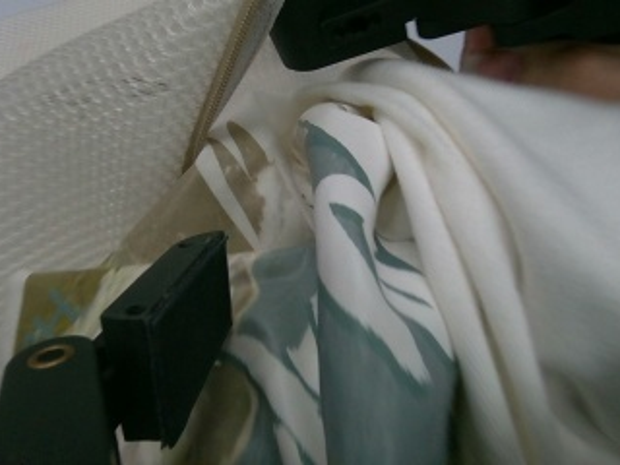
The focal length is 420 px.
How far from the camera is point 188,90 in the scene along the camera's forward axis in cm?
11.7

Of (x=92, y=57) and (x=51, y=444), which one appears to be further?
(x=92, y=57)

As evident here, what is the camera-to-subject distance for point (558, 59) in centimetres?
12.8

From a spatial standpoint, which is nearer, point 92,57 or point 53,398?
point 53,398

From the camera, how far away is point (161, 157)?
12.7 centimetres

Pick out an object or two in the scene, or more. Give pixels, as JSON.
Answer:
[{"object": "garment", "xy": [508, 254]}]

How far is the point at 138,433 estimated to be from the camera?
0.222 ft

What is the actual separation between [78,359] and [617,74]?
0.503 ft

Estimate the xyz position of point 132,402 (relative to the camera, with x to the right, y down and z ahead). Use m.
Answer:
(-0.028, 0.027, 0.067)

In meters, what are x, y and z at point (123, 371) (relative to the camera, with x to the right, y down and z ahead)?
(-0.029, 0.022, 0.068)

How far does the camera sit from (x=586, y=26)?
0.381ft

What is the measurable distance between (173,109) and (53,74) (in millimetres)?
28

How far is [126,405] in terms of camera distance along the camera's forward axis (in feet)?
0.223

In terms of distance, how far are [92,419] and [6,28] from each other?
0.342m

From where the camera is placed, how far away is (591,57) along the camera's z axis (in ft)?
0.401

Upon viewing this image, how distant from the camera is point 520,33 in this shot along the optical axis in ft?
0.401
